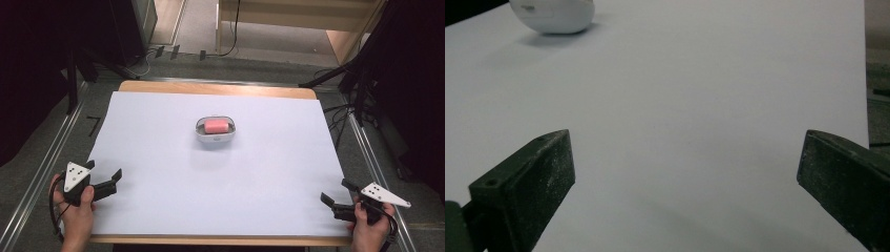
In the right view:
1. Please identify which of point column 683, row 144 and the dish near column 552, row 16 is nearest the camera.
Point column 683, row 144, by the look of it.
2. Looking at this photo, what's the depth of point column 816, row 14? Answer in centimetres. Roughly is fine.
About 27 centimetres from the camera.
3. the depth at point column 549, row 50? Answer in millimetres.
About 356 millimetres from the camera.
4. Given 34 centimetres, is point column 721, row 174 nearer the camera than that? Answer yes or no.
Yes
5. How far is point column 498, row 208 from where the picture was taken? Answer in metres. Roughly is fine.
Roughly 0.06 metres.
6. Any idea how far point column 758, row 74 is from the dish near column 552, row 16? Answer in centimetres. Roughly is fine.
~31 centimetres
